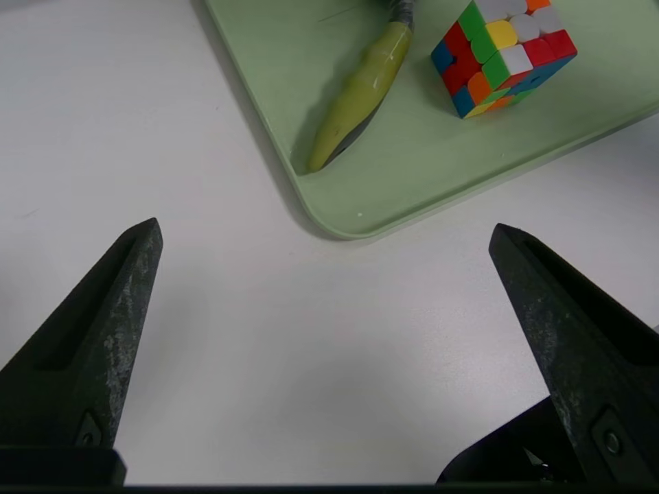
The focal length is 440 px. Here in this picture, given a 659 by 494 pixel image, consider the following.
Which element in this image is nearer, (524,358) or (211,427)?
(211,427)

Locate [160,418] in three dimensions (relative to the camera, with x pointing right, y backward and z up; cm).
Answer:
(-9.3, -23.5, -9.5)

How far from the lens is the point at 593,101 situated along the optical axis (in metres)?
0.364

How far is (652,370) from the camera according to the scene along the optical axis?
0.259 ft

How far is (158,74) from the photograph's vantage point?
27.7 centimetres

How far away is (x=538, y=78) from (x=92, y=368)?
32.1 cm

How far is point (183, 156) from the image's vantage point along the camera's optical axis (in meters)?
0.270

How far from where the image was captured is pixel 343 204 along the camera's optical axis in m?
0.288

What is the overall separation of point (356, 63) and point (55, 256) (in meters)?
0.232

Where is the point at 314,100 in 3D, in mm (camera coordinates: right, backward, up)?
(-11, -298, 99)

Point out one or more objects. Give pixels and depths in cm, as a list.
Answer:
- green tray [401, 185]: 30.2 cm
- brush [363, 90]: 27.7 cm
- puzzle cube [500, 51]: 27.5 cm

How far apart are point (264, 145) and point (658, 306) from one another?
0.307m

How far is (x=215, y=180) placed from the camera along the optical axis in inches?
10.71

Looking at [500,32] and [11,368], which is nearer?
[11,368]

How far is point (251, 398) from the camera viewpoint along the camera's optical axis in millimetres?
251

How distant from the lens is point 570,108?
35.6cm

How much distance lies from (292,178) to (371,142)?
0.212ft

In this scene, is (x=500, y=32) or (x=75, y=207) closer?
(x=75, y=207)
